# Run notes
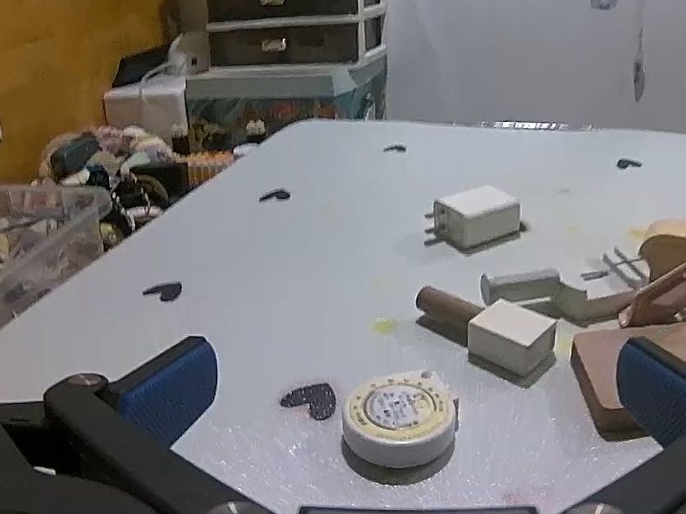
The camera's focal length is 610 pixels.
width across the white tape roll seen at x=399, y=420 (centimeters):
5.3
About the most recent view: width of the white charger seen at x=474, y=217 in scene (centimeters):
4.6
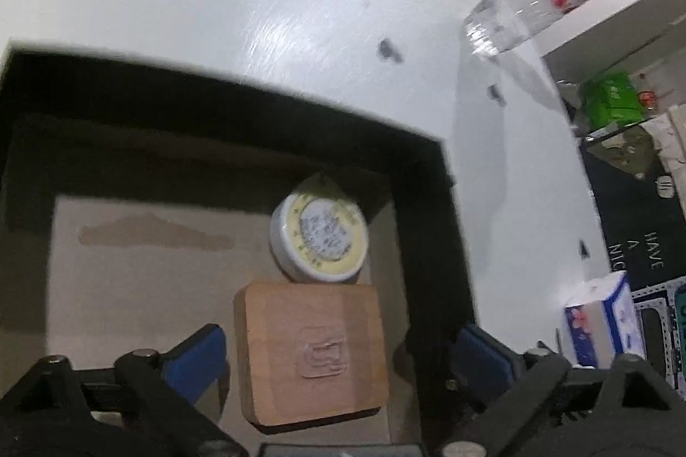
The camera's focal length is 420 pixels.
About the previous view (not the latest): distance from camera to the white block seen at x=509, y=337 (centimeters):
31.0
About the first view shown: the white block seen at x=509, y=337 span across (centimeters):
4.9
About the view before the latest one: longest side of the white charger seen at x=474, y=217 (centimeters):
6.8
